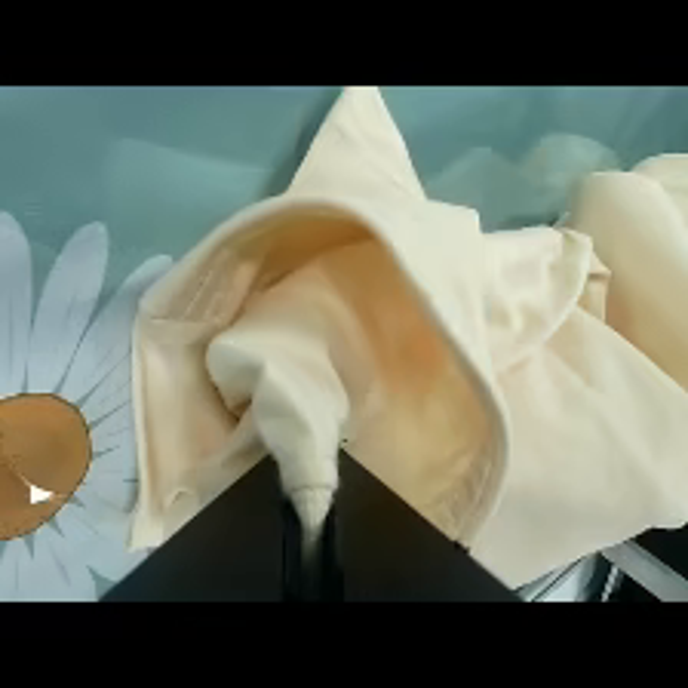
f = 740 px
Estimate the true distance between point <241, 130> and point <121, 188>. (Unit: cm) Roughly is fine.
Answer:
about 4 centimeters
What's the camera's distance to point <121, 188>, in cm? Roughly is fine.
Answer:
about 18 centimeters
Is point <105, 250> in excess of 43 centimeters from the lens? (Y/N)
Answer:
N
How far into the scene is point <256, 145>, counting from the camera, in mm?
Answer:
about 206 millimeters
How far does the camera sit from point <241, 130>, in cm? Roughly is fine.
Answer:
about 20 centimeters
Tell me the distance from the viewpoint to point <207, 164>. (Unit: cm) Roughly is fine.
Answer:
about 20 centimeters
